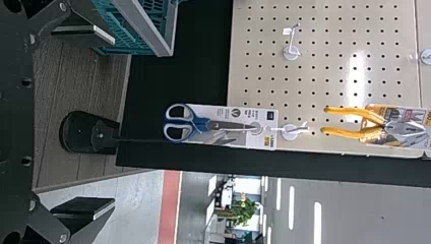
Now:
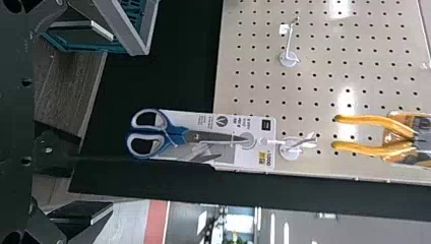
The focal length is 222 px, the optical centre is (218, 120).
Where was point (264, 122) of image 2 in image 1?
[269, 113]
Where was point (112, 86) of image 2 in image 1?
[140, 78]
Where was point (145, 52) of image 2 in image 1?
[170, 53]
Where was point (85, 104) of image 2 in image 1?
[120, 94]
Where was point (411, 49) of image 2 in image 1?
[400, 41]
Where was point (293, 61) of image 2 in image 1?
[295, 55]
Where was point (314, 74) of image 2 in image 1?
[313, 66]
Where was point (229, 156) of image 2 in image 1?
[242, 140]
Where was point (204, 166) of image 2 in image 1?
[221, 144]
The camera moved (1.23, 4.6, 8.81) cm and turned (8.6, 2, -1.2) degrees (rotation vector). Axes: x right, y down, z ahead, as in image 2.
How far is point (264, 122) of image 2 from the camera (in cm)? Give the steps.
In image 1: (269, 113)
Lens distortion: small
Without the rotation = (269, 113) rotated by (-8.6, -2, 1.2) degrees = (261, 147)
Shift in y = 147 − 122 = 25 px
Pixels from centre = 147 − 120 = 27 px
Depth = (focal length × move down − pixels from centre × move ahead) / shift = (222 × 4.6 − 27 × 8.81) / 25 = (1021.2 − 237.87) / 25 = 783.33 / 25 = 31.3 cm
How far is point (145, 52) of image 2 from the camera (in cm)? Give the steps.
In image 1: (170, 53)
Lens distortion: small
Without the rotation = (170, 53) rotated by (-8.6, -2, 1.2) degrees = (165, 87)
Shift in y = 87 − 52 = 35 px
Pixels from centre = 87 − 120 = -33 px
Depth = (focal length × move down − pixels from centre × move ahead) / shift = (222 × 4.6 − (-33) × 8.81) / 35 = (1021.2 − (-290.73)) / 35 = 1311.93 / 35 = 37.5 cm
